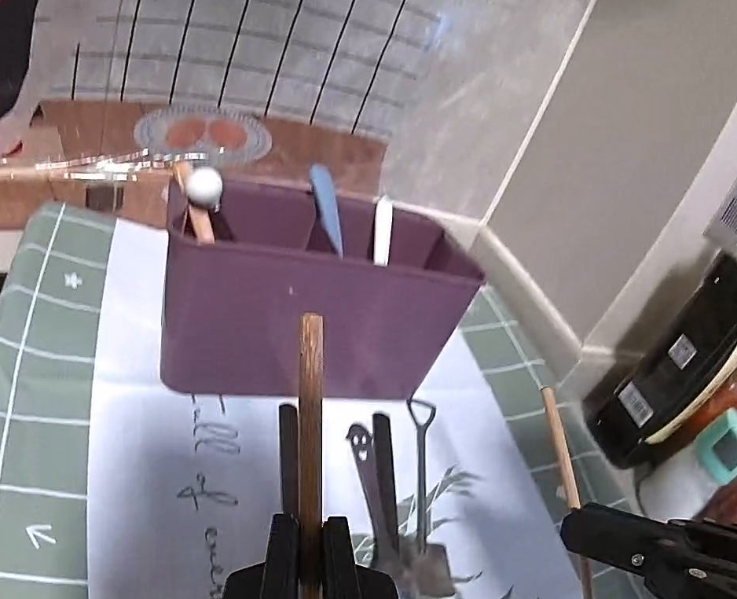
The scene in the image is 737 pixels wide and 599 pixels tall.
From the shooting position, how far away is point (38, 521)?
17.3 cm

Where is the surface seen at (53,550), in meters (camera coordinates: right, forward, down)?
(-0.147, 0.167, 0.111)

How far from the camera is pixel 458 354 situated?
16.18 inches

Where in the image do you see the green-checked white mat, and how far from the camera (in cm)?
[22,468], 18.9 cm

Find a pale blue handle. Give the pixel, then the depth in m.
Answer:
(328, 208), 0.308 m

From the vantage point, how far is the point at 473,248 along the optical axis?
542 millimetres

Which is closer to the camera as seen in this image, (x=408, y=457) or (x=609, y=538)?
(x=609, y=538)

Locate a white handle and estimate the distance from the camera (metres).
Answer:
[383,228], 0.327 metres

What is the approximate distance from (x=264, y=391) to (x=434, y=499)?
12.8 centimetres

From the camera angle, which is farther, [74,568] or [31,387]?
[31,387]

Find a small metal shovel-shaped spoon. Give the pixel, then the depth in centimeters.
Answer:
(431,571), 24.2 centimeters

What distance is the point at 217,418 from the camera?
0.893 feet

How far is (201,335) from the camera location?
253mm

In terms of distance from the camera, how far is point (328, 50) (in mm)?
371

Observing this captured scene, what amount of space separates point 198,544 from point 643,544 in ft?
0.67

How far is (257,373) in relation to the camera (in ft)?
0.93

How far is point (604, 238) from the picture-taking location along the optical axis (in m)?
0.40

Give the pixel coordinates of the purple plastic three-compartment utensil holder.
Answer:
(301, 304)

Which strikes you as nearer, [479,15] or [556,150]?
[479,15]

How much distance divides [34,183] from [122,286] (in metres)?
0.14

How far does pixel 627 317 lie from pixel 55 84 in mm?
522

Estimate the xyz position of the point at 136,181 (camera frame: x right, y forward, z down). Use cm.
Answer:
(-19.2, 37.3, -10.9)

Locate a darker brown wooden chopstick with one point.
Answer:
(310,373)
